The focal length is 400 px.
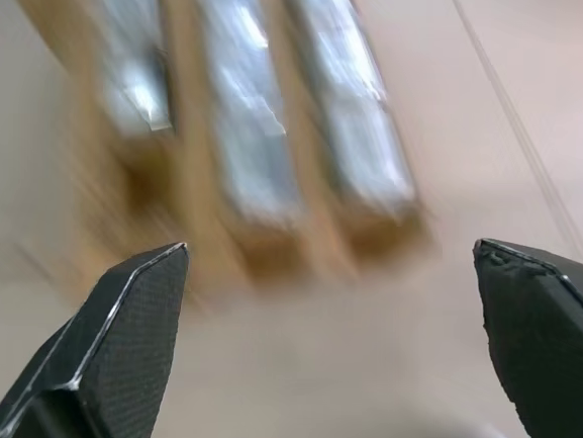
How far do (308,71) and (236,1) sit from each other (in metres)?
0.05

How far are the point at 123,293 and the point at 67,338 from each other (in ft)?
0.04

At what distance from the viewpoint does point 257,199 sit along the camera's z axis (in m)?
0.15

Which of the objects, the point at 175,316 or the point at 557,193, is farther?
the point at 557,193

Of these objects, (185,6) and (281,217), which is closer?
(281,217)

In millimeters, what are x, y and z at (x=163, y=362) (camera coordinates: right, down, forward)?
(-27, 30, 83)

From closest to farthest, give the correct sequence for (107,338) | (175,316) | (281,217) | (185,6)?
(107,338)
(175,316)
(281,217)
(185,6)

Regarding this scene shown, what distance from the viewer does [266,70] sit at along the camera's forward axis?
0.17 metres

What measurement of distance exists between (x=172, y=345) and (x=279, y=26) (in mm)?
163

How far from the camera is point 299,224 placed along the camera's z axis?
15.5 cm

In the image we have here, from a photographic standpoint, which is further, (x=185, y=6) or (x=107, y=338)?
(x=185, y=6)

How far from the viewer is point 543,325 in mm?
70

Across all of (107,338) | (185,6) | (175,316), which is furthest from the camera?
(185,6)

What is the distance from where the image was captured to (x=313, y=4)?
0.19 m

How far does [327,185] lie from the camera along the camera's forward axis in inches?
6.33

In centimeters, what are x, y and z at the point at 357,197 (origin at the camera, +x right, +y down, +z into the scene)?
(2.5, -0.8, 15.4)

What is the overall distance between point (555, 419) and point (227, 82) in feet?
0.51

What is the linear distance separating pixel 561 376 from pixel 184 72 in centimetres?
17.2

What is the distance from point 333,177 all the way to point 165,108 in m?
0.08

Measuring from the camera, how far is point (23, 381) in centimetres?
5.7

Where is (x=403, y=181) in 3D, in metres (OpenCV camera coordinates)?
(0.045, -0.015, 0.159)

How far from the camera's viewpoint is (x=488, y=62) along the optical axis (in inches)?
8.91

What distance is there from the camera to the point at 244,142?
6.20 inches
